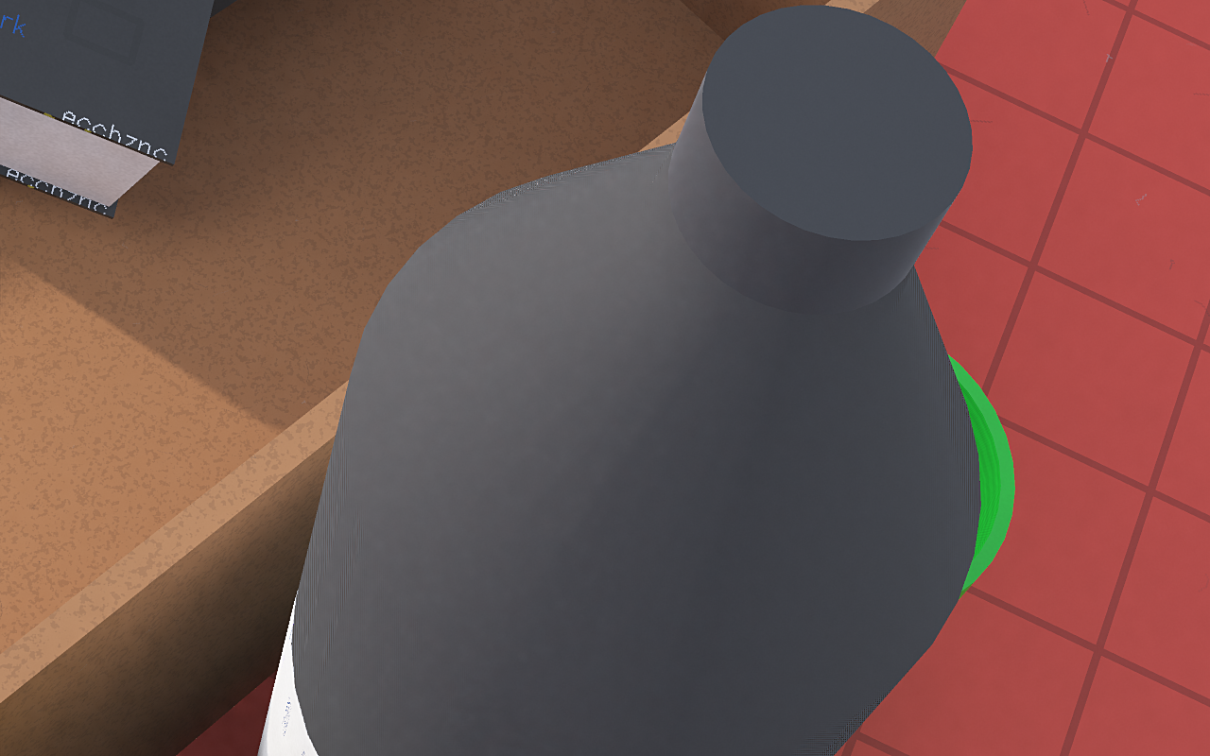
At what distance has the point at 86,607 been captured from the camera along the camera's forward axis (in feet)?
1.35

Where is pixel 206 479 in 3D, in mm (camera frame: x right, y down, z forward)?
(-93, 24, 556)

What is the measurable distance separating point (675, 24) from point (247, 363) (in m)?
0.16

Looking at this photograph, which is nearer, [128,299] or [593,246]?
[593,246]

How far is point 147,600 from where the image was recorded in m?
0.42

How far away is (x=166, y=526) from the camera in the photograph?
42.3cm

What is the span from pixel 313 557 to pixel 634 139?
0.29 metres

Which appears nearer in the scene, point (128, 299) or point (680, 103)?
point (128, 299)

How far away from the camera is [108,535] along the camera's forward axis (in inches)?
21.45

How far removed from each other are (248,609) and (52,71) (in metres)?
0.11

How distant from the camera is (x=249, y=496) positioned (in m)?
0.43

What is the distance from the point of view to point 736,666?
0.29 metres

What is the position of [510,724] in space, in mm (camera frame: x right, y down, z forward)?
(-12, 44, 306)

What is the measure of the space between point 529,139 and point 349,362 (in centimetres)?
8.3

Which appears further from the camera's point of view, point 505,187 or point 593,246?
point 505,187

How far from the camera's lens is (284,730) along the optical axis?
0.39 m

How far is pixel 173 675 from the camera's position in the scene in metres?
0.47
